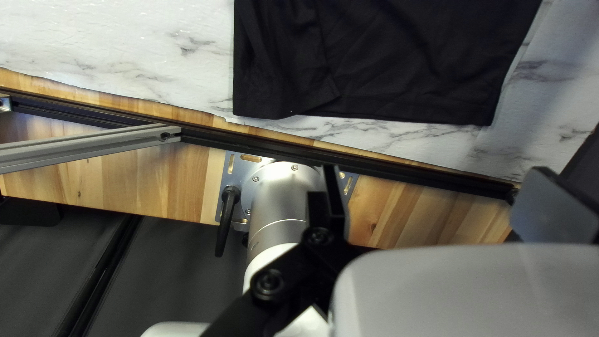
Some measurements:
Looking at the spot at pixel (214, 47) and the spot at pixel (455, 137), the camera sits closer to the spot at pixel (214, 47).
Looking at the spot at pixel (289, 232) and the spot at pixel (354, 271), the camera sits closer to the spot at pixel (354, 271).
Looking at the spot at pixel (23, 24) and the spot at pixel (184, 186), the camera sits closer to the spot at pixel (23, 24).
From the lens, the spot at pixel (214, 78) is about 38.5 cm away.
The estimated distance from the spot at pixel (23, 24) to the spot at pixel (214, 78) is 20.2 cm.
